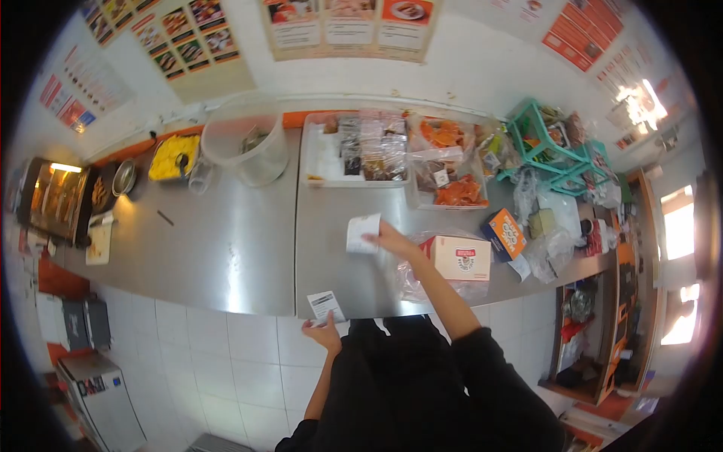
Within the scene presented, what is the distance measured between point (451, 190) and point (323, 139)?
497 mm

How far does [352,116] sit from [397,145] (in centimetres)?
19.7

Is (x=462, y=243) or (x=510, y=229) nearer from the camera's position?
(x=462, y=243)

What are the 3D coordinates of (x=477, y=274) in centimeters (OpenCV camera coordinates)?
(31.9, 12.4, 54.7)

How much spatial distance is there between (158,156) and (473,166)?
1.321m

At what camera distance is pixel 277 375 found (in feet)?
4.326

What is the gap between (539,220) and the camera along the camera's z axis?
0.723m

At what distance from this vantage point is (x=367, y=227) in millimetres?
573

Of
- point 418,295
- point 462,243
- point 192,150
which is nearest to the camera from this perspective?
point 462,243

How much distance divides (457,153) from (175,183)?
1.525 metres

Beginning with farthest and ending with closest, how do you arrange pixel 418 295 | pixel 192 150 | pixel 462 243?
pixel 192 150
pixel 418 295
pixel 462 243

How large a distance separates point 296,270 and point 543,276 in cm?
93.8

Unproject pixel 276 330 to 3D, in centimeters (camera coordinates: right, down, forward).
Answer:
(-55.2, 69.9, 139.5)

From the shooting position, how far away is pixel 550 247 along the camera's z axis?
2.326 ft

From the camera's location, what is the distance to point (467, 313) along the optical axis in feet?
1.301

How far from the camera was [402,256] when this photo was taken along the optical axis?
1.689 ft

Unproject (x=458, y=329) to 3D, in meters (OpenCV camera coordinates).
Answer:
(0.196, 0.196, 0.385)

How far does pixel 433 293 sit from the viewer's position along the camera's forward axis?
0.452m

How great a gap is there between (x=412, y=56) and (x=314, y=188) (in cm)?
53.4

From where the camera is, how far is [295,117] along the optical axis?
30.08 inches

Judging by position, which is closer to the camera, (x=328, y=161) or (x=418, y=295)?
(x=418, y=295)

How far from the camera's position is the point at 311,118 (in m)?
0.785

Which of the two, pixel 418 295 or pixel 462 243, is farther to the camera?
pixel 418 295
